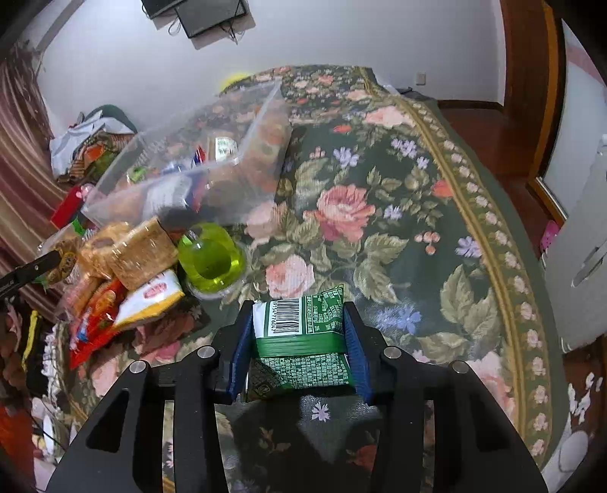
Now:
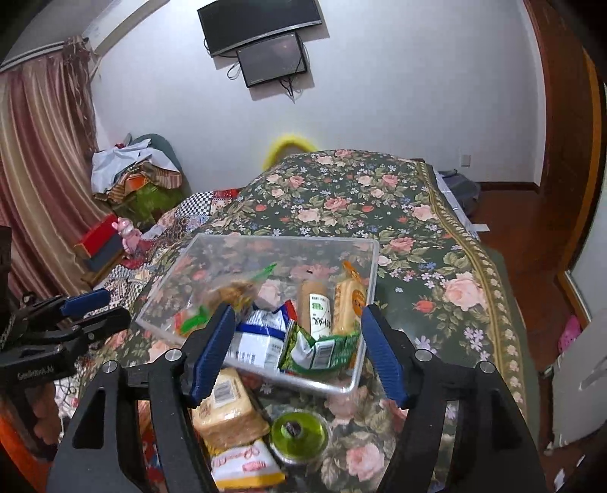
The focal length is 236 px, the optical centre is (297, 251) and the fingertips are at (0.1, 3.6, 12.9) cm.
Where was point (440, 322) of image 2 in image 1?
[360, 136]
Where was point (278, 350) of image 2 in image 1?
[185, 185]
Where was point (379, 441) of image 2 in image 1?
[304, 252]
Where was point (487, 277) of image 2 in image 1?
[414, 109]
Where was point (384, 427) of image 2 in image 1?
[310, 237]
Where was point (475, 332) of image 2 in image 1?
[406, 143]
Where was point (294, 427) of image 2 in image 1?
[195, 233]
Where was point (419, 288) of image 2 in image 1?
[337, 121]
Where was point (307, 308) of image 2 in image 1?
[213, 146]
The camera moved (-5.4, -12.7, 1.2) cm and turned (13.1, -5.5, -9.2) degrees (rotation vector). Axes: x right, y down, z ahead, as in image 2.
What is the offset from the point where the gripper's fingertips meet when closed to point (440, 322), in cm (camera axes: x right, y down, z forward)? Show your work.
In image 1: (360, 136)
Lens distortion: too large to triangulate
Depth: about 20.8 cm
Right of the camera: about 15.2 cm
Down from the camera: about 7.5 cm
From the fingertips = (right, down, depth) - fingertips = (15.2, 7.5, 20.8) - (0.1, 3.6, 12.9) = (15.1, 3.9, 7.9) cm
Between the fingers? no
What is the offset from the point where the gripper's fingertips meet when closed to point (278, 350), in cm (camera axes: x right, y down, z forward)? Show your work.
In image 1: (185, 185)
Lens distortion: too large to triangulate
Depth: about 20.9 cm
Right of the camera: about -1.8 cm
Down from the camera: about 9.4 cm
From the fingertips = (right, down, depth) - fingertips = (-1.8, 9.4, 20.9) - (0.1, 3.6, 12.9) = (-1.9, 5.8, 8.0) cm
Between the fingers? no
